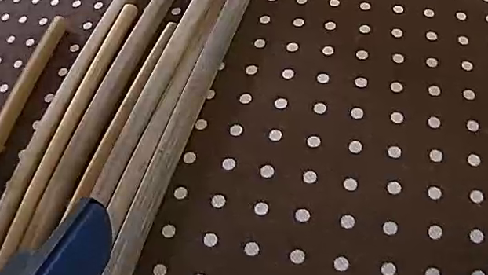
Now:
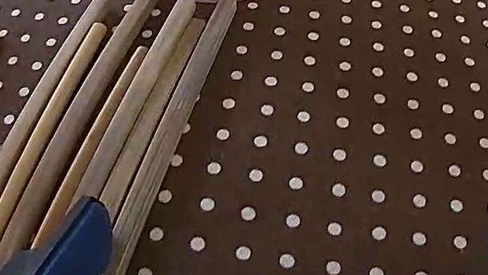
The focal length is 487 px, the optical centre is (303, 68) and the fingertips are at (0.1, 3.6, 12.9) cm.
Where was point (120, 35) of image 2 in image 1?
[149, 15]
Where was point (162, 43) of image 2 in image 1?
[188, 19]
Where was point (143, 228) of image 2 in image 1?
[166, 191]
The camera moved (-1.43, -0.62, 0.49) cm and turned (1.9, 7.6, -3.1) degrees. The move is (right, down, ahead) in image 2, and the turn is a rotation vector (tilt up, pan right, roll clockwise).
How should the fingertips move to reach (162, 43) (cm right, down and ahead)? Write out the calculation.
Same point in image 1: (188, 19)
Lens distortion: small
Corrected for the turn = (188, 19) rotated by (-1.9, -7.6, 3.1) degrees = (120, 25)
Disparity in x = 120 − 162 = -42 px
Pixels from centre = 120 − 303 = -183 px
Depth = (focal length × move right − pixels from centre × move ahead) ÷ disparity = (487 × (-1.43) − (-183) × 0.49) ÷ (-42) = (-696.41 − (-89.67)) ÷ (-42) = -606.74 ÷ (-42) = 14.4 cm
Right of the camera = (x − centre x) × depth ÷ focal length = (162 − 303) × 14.4 ÷ 487 = -4.2 cm
Down from the camera = (y − centre y) × depth ÷ focal length = (43 − 68) × 14.4 ÷ 487 = -0.7 cm
From the fingertips = (right, down, depth) − fingertips = (-4.2, -0.7, 14.4) − (0.1, 3.6, 12.9) = (-4.3, -4.3, 1.5) cm
Between the fingers? no
